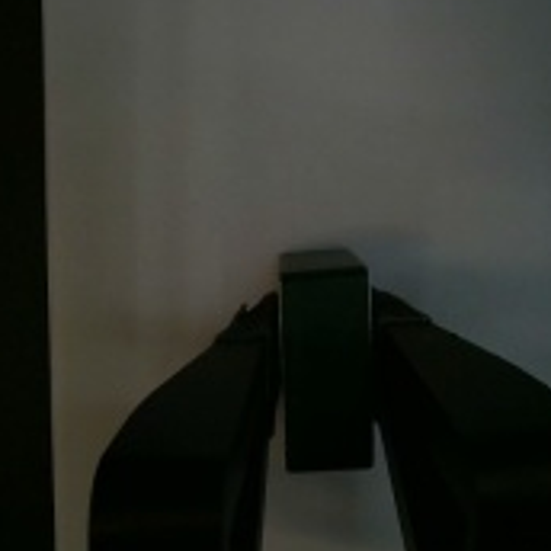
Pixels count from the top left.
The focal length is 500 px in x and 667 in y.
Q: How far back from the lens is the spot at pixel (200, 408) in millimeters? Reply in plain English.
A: The camera is separated from the spot at pixel (200, 408) by 87 mm.
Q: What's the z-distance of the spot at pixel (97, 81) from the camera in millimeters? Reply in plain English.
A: The depth of the spot at pixel (97, 81) is 150 mm.
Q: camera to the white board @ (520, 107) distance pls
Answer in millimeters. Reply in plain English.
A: From the lens, the white board @ (520, 107) is about 148 mm away.
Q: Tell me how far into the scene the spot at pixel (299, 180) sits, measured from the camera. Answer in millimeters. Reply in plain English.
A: The spot at pixel (299, 180) is at a depth of 151 mm.
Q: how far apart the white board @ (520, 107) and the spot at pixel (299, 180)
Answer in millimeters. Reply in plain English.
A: Straight-line distance, the white board @ (520, 107) to the spot at pixel (299, 180): 70 mm.
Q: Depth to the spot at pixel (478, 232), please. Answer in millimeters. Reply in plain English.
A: The distance from the camera to the spot at pixel (478, 232) is 152 mm.
